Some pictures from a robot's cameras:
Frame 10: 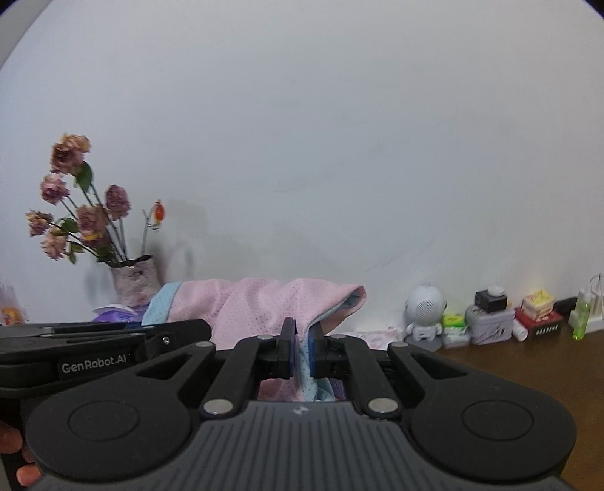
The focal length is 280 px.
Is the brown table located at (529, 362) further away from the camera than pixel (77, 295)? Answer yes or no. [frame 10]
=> no
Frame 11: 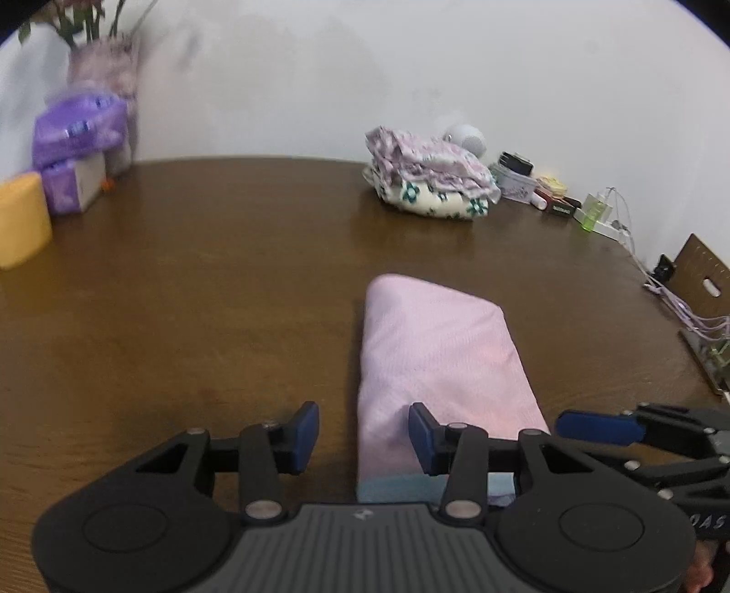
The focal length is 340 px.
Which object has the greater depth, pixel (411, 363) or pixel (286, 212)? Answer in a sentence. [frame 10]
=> I'd go with pixel (286, 212).
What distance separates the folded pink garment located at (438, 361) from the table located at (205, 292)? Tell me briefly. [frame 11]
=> About 18.4 cm.
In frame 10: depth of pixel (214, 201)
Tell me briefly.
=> Maybe 61.9 cm.
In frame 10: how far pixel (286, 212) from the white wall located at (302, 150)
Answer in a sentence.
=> They're about 13.5 cm apart.
